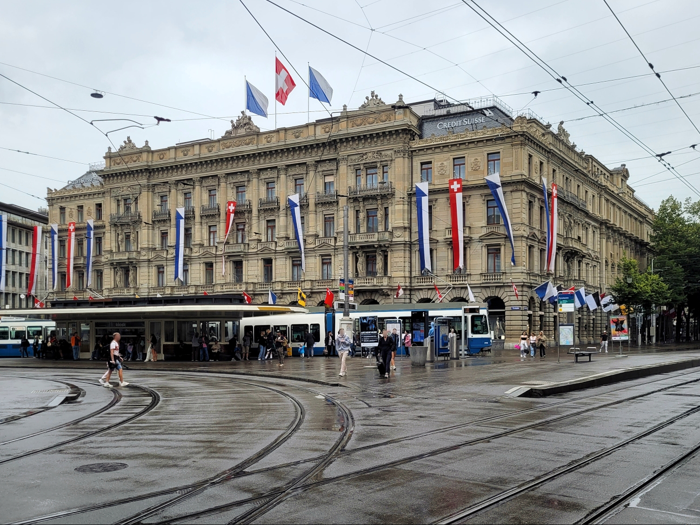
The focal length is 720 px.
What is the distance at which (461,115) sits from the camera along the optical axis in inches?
2387

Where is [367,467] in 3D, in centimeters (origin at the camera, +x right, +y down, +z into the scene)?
(23, 262, 918)

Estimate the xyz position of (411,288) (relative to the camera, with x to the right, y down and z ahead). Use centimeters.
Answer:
(506, 213, 5899)

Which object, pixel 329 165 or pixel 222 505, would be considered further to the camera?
pixel 329 165

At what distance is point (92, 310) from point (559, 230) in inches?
1669

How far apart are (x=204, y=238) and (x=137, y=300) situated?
2560cm

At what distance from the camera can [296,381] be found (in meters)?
25.2

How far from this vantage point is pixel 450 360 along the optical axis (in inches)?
1448

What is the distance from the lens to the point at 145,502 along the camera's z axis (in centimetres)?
739

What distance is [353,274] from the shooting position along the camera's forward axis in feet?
200

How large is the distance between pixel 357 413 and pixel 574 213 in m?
59.2

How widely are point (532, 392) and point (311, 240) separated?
45728 millimetres

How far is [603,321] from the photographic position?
256 feet

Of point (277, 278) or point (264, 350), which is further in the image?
point (277, 278)

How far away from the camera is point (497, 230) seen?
56.6 metres

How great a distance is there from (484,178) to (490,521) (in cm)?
5148

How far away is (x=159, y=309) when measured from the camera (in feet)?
130

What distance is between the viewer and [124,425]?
13391 mm

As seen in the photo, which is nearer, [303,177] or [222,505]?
[222,505]

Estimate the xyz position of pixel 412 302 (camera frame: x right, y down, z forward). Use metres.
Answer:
(5.10, 3.25, 58.40)

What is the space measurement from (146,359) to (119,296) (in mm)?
32519

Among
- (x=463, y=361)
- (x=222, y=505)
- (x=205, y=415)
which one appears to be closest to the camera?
(x=222, y=505)

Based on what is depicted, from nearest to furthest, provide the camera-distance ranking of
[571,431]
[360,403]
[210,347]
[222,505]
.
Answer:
[222,505] → [571,431] → [360,403] → [210,347]
